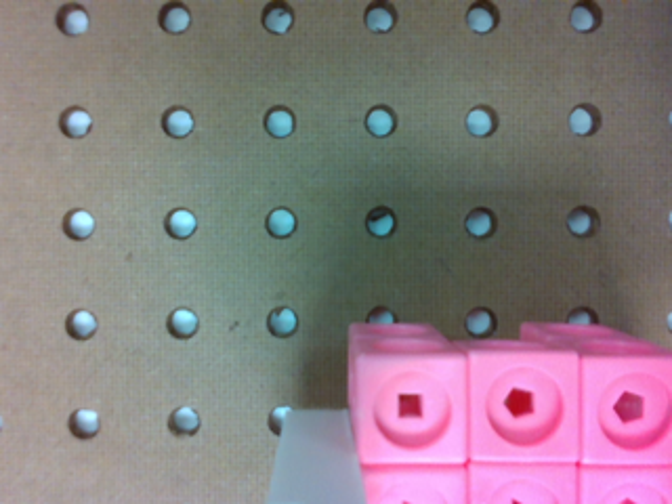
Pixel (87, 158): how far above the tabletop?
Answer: ~0.0 in
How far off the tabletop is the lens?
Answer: ~6.4 in
